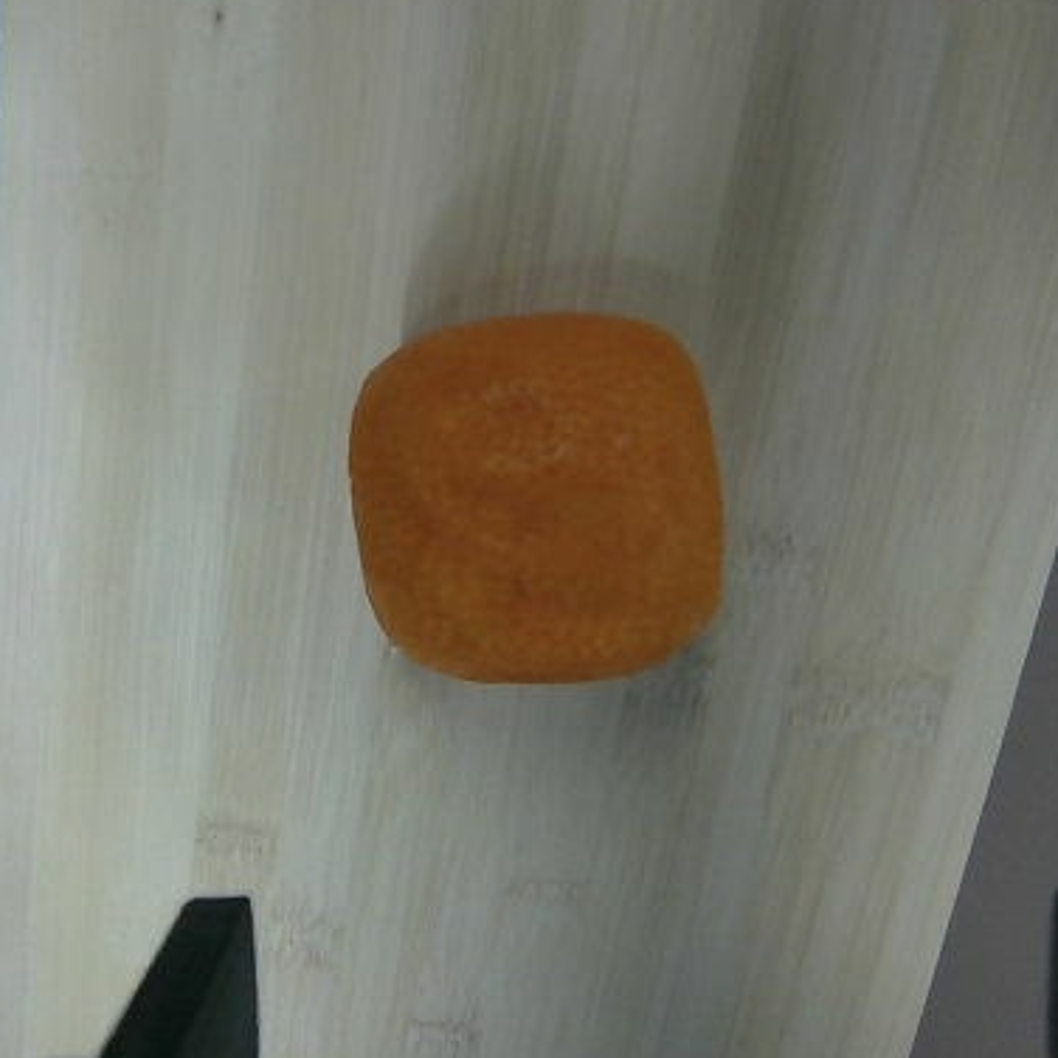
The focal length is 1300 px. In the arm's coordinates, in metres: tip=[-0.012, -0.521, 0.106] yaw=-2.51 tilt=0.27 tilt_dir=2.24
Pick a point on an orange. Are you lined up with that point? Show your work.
Orange: at (536, 471)
Where the gripper would land: (610, 684)
Gap right in the picture ≈ -0.012 m
Gap up in the picture ≈ 0.038 m
Picture right, in the arm's axes = (cos(yaw), sin(yaw)) = (cos(-2.51), sin(-2.51)) = (-0.807, -0.590)
Picture up, in the arm's axes = (-sin(yaw), cos(yaw)) = (0.590, -0.807)
Move = gap right × picture right + gap up × picture up = -0.012 × (-0.807, -0.590) + 0.038 × (0.590, -0.807) = (0.032, -0.024) m
Goal = tip + move = (-0.012, -0.521) + (0.032, -0.024) = (0.020, -0.545) m
Distance to move = √(0.032² + (-0.024)²) = 0.040 m
Lined up (within 0.02 m)? 0.040 ≥ 0.02, so no
